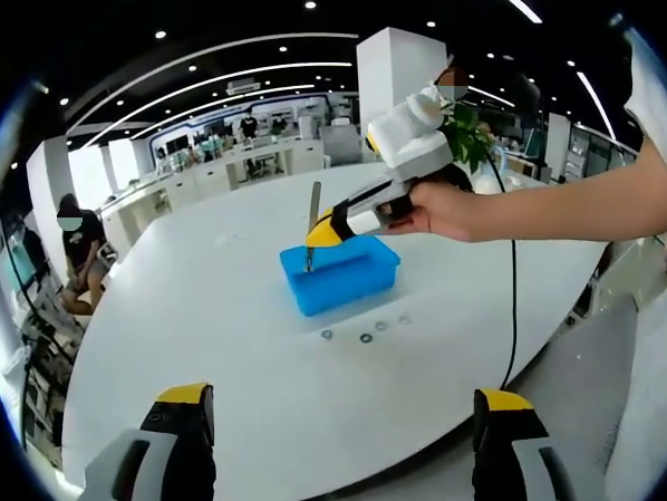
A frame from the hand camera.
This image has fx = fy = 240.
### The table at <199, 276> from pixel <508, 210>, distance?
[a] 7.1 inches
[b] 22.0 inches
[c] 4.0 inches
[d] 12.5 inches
b

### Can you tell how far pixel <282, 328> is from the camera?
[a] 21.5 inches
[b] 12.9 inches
b

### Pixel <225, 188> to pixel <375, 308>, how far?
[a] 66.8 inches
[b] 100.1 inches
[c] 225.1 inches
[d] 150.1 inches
b

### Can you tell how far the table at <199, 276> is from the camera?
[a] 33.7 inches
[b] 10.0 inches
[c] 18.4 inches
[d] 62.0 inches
c

